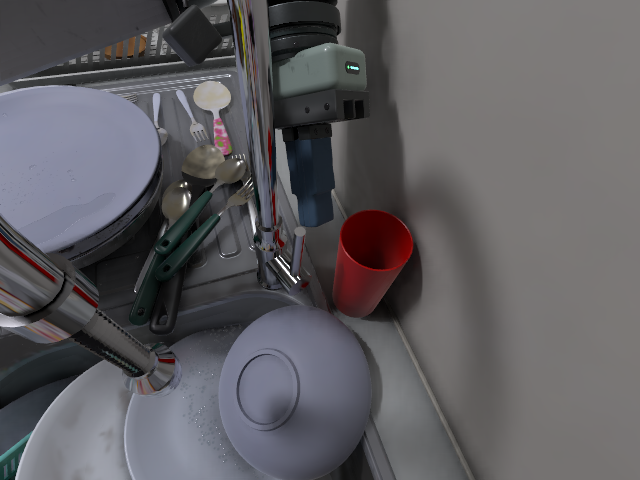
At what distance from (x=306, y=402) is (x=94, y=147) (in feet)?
1.318

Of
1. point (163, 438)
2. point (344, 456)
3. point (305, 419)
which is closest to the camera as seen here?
point (305, 419)

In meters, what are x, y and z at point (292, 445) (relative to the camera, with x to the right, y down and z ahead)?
(-0.025, 0.184, 0.303)

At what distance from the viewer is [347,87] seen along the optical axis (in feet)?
0.801

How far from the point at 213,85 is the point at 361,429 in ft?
1.998

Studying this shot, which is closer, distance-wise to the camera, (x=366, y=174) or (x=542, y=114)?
(x=542, y=114)

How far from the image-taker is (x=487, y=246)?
9.01 inches

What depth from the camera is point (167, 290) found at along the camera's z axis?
393 mm

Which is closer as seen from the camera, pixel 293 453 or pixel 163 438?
pixel 293 453

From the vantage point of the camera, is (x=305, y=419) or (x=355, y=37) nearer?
(x=305, y=419)

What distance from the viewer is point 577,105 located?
0.153 metres

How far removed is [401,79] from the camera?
0.276 metres

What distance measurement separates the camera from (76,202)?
0.386 meters

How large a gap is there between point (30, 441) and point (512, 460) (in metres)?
0.397

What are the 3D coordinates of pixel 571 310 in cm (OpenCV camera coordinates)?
(13.4, 3.8, 18.1)

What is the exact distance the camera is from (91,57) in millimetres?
601

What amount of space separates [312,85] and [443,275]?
185mm

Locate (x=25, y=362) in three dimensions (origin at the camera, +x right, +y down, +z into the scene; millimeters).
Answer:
(-311, 129, 357)

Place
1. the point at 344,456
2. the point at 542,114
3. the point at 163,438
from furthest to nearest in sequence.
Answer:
the point at 163,438
the point at 344,456
the point at 542,114

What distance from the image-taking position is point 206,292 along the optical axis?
407mm

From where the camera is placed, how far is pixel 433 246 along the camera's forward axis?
29.2 centimetres

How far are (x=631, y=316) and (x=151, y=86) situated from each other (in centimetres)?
72.3

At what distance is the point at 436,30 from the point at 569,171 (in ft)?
0.428
